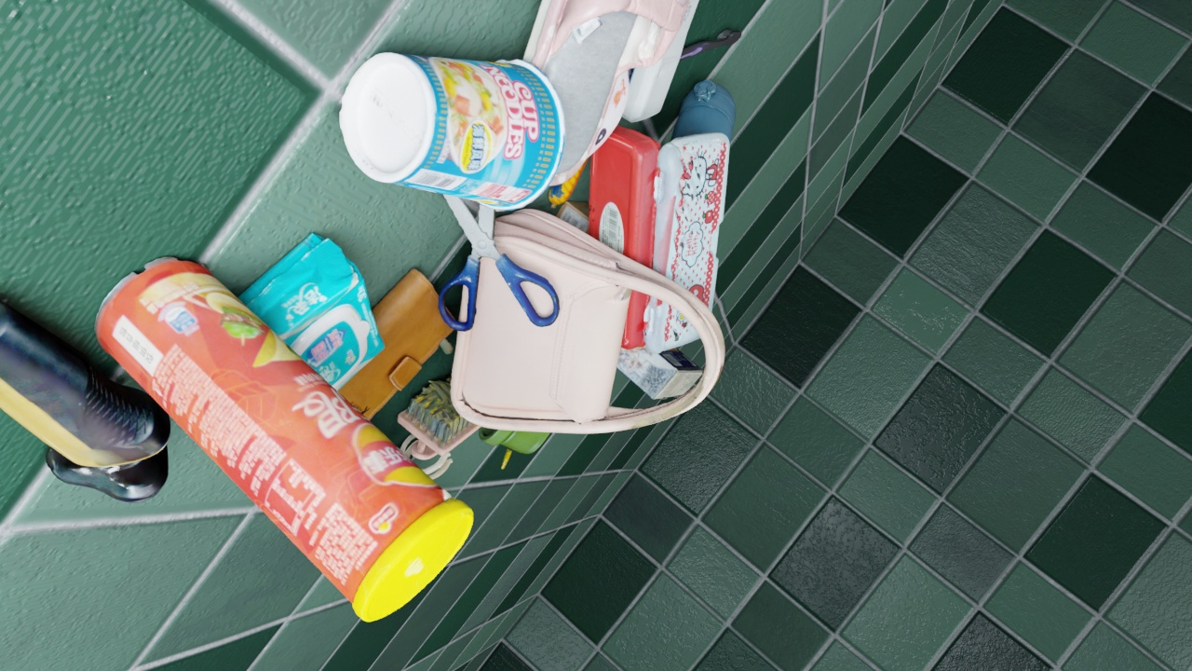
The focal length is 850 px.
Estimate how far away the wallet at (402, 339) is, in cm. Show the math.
Edge pixels: (436, 290), (343, 397)
Physical size across the line of sight: about 11.8 cm
Apparent size = sqrt((436 - 343)^2 + (397 - 290)^2) = 142 px
Distance from the camera = focal length * physical size / apparent size = 850 * 11.8 / 142 = 70.6 cm
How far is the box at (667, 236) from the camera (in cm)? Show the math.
Edge pixels: (673, 138), (658, 354)
Physical size across the line of sight: about 19.8 cm
Apparent size = sqrt((673 - 658)^2 + (354 - 138)^2) = 217 px
Distance from the camera = focal length * physical size / apparent size = 850 * 19.8 / 217 = 77.6 cm
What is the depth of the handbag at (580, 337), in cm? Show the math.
Edge pixels: (449, 323), (719, 323)
Physical size across the line of sight: about 23.8 cm
Apparent size = 719 - 449 = 270 px
Distance from the camera = focal length * physical size / apparent size = 850 * 23.8 / 270 = 74.9 cm
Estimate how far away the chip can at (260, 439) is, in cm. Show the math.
Edge pixels: (124, 277), (432, 582)
Physical size across the line of sight: about 22.3 cm
Apparent size = sqrt((432 - 124)^2 + (582 - 277)^2) = 433 px
Distance from the camera = focal length * physical size / apparent size = 850 * 22.3 / 433 = 43.8 cm
